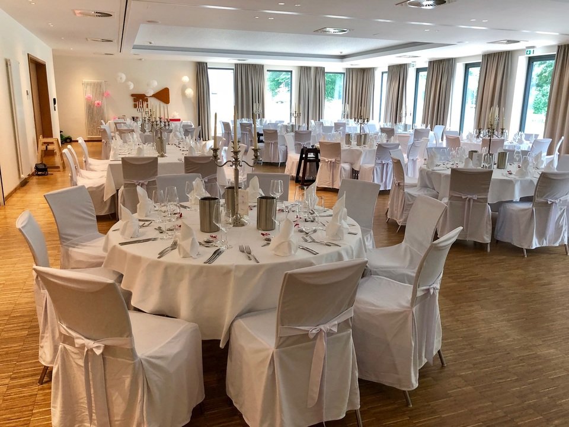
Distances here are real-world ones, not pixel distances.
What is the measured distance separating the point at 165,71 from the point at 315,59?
6.01 m

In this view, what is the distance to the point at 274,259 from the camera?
2494mm

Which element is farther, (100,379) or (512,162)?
(512,162)

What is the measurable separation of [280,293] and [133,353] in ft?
2.34

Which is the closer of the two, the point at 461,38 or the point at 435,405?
the point at 435,405

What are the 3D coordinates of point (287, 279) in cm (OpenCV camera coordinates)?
(1, 28, 192)

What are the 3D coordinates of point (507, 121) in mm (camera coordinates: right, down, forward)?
(6171, -2533, 12477)

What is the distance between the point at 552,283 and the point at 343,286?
10.9 ft

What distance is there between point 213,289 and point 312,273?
72 centimetres

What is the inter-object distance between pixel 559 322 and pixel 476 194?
187 cm

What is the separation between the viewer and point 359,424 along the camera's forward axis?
2373mm

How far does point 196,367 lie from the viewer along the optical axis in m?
2.34

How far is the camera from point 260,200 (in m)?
2.99

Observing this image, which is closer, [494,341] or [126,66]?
[494,341]

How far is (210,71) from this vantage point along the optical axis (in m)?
18.4

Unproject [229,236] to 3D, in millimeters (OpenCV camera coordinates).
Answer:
(-350, 146, 2877)

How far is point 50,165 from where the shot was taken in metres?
10.9

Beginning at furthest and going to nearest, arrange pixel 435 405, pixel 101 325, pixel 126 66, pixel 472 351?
pixel 126 66
pixel 472 351
pixel 435 405
pixel 101 325

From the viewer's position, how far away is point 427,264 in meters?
2.50

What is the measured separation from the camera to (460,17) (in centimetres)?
747

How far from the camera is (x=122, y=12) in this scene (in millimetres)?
7691

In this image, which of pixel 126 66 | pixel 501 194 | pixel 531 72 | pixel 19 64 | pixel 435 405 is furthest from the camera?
pixel 126 66

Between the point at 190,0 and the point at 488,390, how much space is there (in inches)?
245
